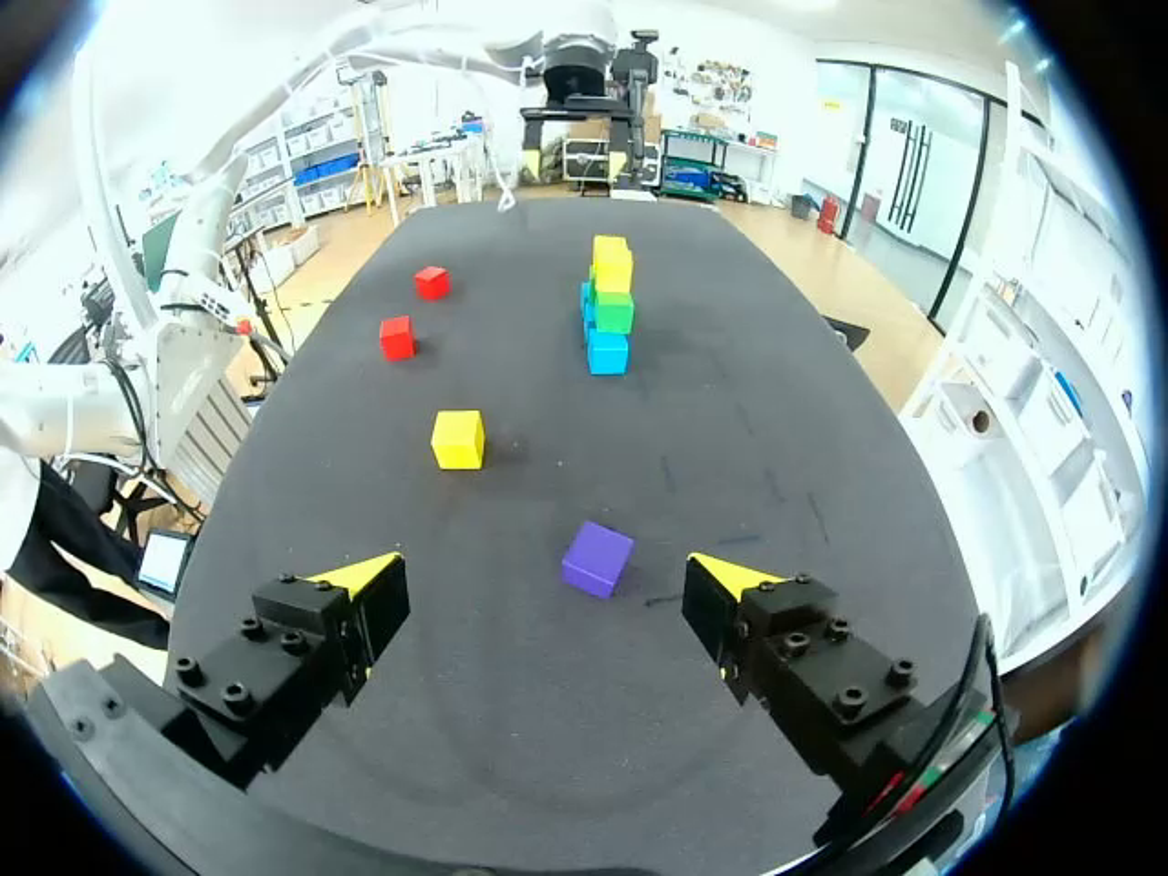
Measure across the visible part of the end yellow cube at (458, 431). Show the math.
Real size ~ 3.9 cm
Edges: (458, 411), (458, 468)
Size in the image = 468 - 411 = 57 px
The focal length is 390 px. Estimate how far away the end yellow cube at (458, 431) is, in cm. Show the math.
Depth = focal length * real size / size in the image = 390 * 3.9 / 57 = 26.7 cm
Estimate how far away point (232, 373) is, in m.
1.526
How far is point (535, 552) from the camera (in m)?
0.227
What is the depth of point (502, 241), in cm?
55.2
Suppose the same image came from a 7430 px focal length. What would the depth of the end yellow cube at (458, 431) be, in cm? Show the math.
Depth = focal length * real size / size in the image = 7430 * 3.9 / 57 = 508.4 cm
